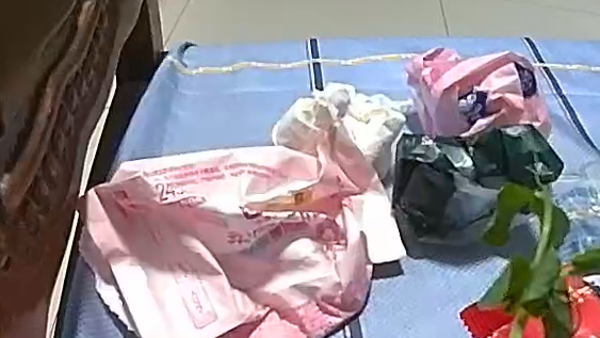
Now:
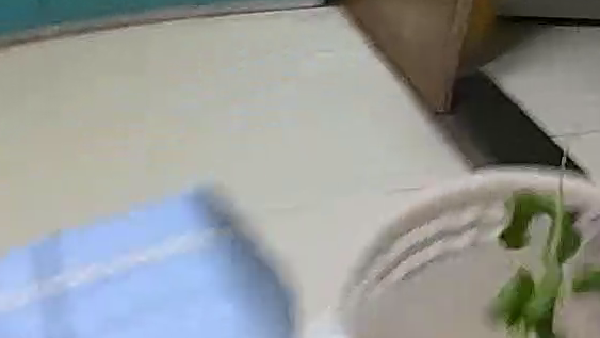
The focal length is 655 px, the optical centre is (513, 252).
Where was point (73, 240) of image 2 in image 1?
[552, 43]
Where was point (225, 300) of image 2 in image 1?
out of view
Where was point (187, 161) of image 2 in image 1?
hidden
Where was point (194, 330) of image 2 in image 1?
out of view
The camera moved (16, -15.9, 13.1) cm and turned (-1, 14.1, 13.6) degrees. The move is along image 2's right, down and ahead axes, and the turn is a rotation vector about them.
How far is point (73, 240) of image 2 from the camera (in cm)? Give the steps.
In image 1: (552, 43)
Lens distortion: too large to triangulate
Depth ≈ 36.6 cm
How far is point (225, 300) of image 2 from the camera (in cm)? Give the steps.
In image 1: out of view, so can't triangulate
Depth ≈ 36.9 cm
